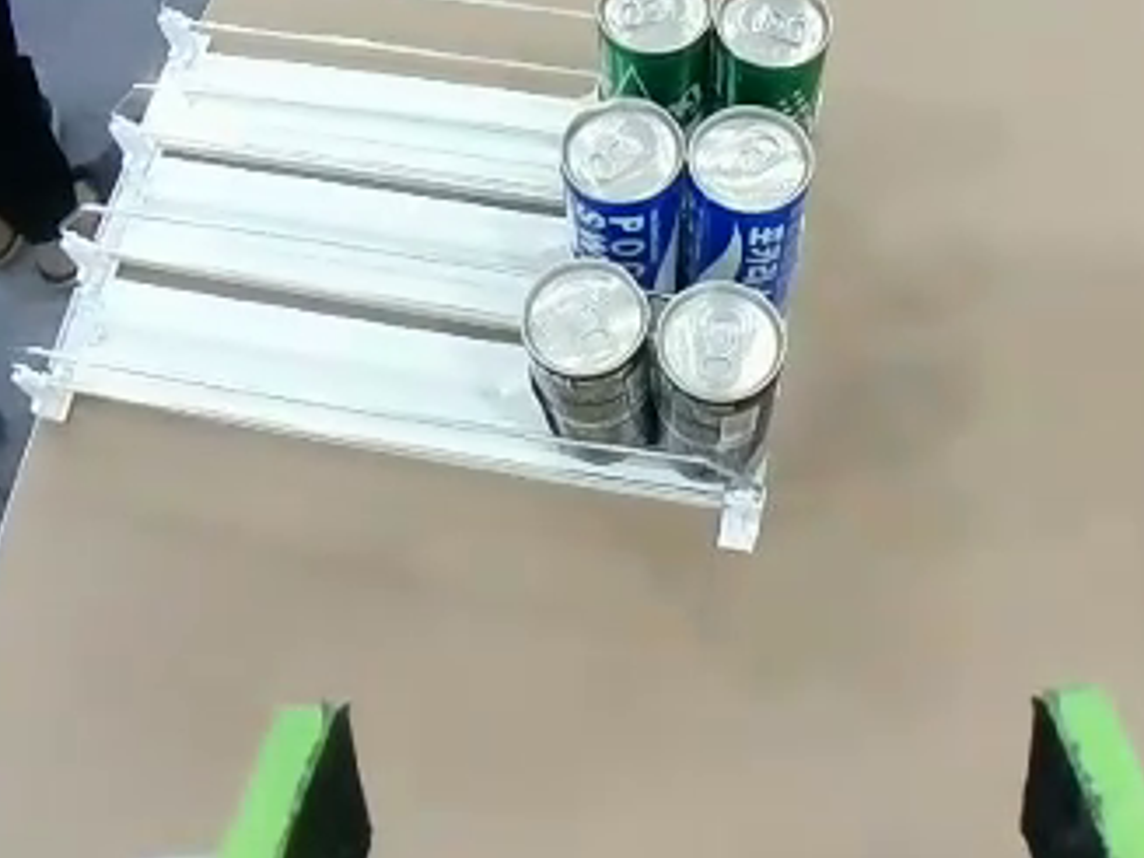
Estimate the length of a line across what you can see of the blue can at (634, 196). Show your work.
Actual size ~ 4.6 cm
Edge pixels: (568, 196), (680, 196)
Apparent size = 680 - 568 = 112 px
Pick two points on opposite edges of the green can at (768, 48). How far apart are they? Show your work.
Actual size ~ 4.6 cm
Edge pixels: (720, 41), (823, 57)
Apparent size = sqrt((823 - 720)**2 + (57 - 41)**2) = 104 px
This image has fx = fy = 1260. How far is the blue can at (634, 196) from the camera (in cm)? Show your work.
Distance from the camera = focal length * actual size / apparent size = 1260 * 4.6 / 112 = 51.8 cm
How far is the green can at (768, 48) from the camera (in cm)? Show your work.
Distance from the camera = focal length * actual size / apparent size = 1260 * 4.6 / 104 = 55.7 cm
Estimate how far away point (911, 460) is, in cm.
61.3
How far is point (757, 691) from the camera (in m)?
0.56
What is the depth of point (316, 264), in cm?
64.1
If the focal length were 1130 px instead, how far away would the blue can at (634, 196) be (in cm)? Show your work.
Distance from the camera = focal length * actual size / apparent size = 1130 * 4.6 / 112 = 46.4 cm
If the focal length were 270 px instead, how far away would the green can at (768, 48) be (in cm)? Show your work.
Distance from the camera = focal length * actual size / apparent size = 270 * 4.6 / 104 = 11.9 cm
